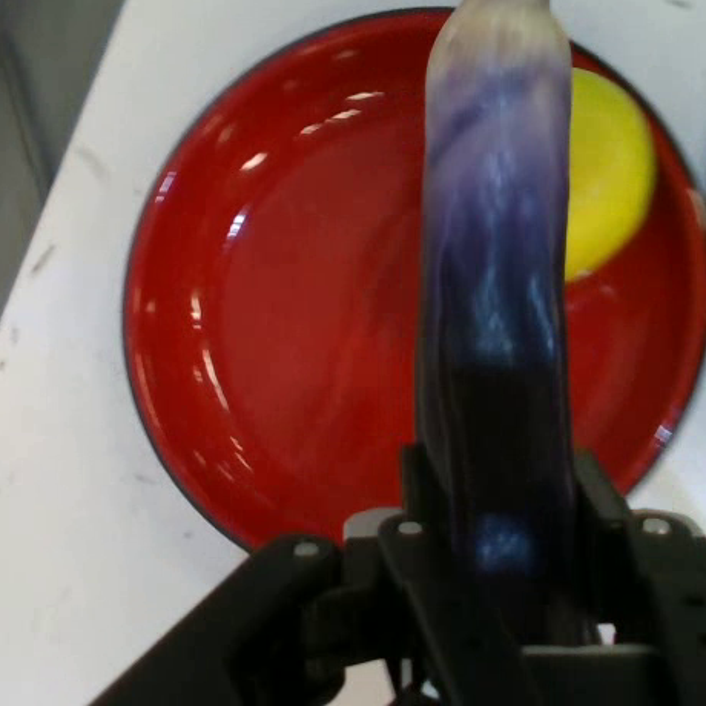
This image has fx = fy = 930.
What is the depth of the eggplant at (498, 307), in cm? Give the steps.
Real size ≈ 2.4 cm
Endpoints: (421, 309), (562, 306)
Apparent size = √((562 - 421)² + (309 - 306)²) = 141 px
Distance = focal length · real size / apparent size = 930 · 2.4 / 141 = 15.8 cm
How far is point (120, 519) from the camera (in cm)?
43.7
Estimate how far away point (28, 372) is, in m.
0.461
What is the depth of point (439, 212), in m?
0.161
